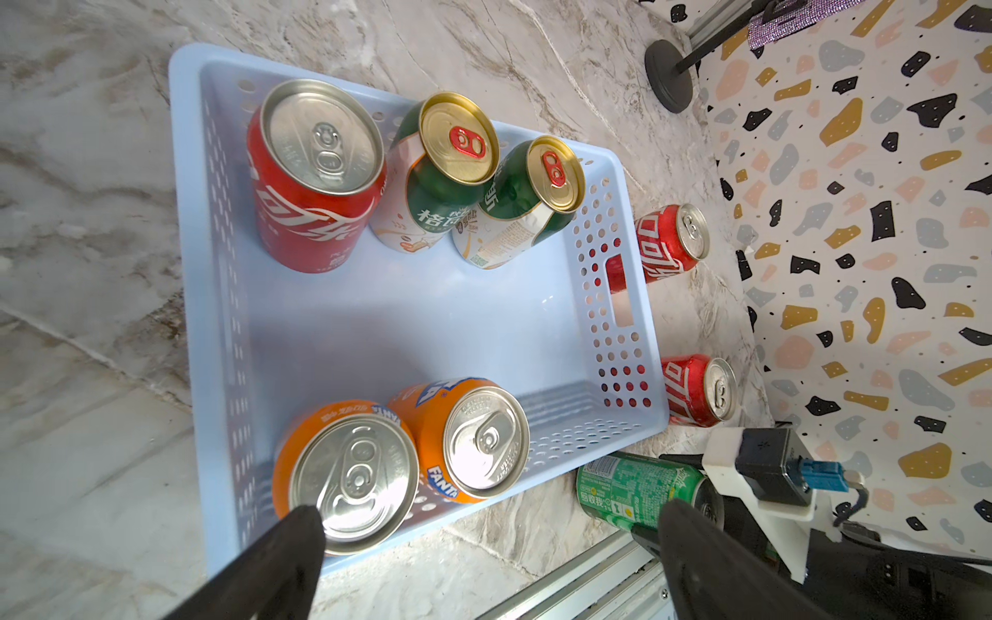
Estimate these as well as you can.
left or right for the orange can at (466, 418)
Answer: Left!
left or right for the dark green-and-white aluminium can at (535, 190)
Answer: Right!
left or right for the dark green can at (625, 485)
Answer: Right!
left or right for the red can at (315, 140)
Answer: Left!
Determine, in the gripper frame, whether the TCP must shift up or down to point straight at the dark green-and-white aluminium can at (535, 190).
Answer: Shift up.
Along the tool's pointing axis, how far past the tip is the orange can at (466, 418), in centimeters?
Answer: 7.8 cm ahead.
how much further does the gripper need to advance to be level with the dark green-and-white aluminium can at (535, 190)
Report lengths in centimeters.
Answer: 17.7 cm in the pointing direction.
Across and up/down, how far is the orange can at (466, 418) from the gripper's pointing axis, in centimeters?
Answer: Shift 1.2 cm left and 3.5 cm down.
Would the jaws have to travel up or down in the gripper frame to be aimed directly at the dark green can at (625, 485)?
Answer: Move down.
